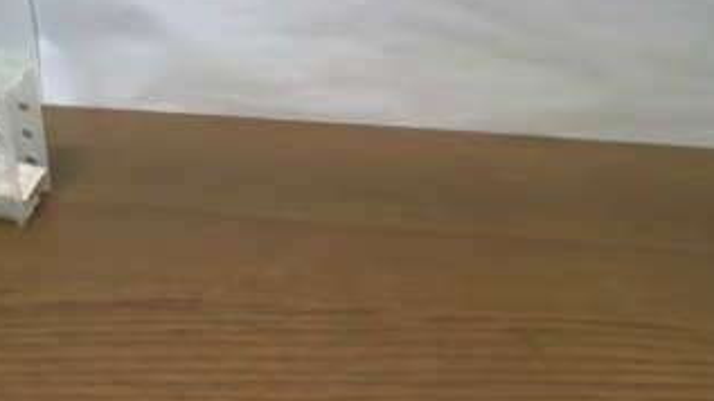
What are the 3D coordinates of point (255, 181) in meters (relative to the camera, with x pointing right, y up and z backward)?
(-0.075, 0.013, -0.537)

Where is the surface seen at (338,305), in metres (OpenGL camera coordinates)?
(-0.011, -0.060, -0.416)

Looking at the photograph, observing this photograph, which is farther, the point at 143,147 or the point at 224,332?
the point at 143,147

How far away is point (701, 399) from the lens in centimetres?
37.8

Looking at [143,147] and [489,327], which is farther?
[143,147]

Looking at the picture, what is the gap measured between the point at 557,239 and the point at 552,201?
5.7 centimetres

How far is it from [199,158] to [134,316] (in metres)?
0.195

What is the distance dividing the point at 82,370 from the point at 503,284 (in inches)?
9.78

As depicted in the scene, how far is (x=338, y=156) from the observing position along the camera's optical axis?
58.6cm

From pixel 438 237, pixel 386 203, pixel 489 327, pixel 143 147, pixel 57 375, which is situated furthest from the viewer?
pixel 143 147

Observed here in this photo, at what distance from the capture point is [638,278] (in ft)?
1.564

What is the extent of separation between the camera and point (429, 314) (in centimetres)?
41.9

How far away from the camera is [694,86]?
65.0 cm

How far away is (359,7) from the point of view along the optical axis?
1.969ft

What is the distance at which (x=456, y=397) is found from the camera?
0.361m

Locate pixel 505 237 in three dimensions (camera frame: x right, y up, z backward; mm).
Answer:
(99, -26, -503)

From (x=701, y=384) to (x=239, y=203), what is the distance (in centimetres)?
30.0

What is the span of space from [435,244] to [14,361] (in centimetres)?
26.5

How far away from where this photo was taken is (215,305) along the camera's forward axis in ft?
1.321

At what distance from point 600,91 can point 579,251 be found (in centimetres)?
20.3

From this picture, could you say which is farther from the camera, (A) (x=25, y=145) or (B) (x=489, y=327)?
(A) (x=25, y=145)

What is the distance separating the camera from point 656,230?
534 millimetres

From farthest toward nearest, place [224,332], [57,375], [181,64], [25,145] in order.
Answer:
[181,64], [25,145], [224,332], [57,375]
